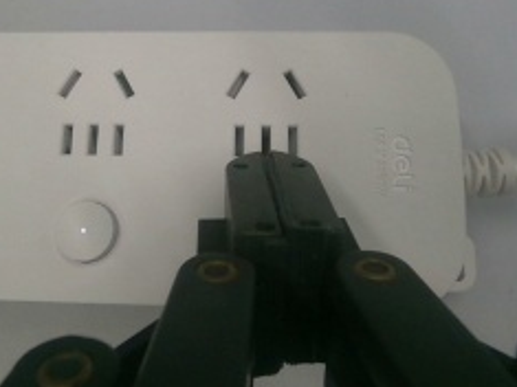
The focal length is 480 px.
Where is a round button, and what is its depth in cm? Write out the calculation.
Pixel: (86, 229)
Edges: (88, 201), (88, 262)
Size in the image = 262 - 201 = 61 px
Real size ≈ 1.4 cm
Distance = focal length · real size / size in the image = 480 · 1.4 / 61 = 11.0 cm
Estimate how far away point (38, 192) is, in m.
0.115
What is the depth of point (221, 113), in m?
0.116
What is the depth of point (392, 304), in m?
0.062
